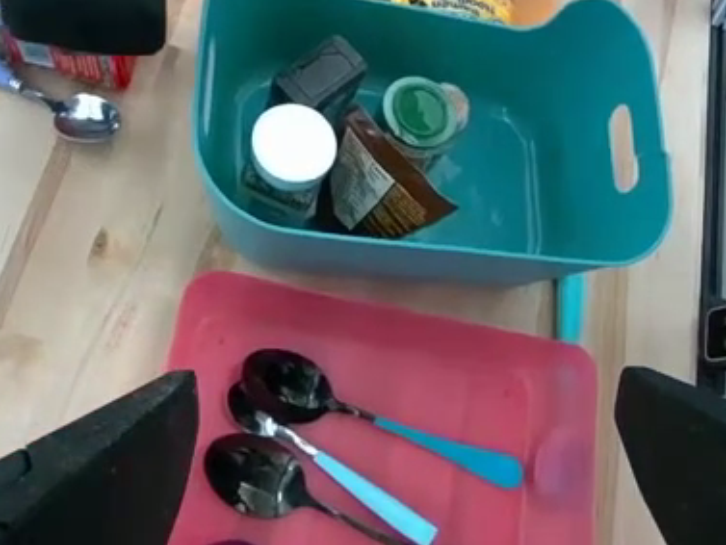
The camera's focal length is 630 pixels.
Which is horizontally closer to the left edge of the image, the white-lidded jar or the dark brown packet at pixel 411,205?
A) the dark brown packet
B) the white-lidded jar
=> B
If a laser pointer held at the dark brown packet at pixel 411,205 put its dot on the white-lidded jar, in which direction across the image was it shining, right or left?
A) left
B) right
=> A
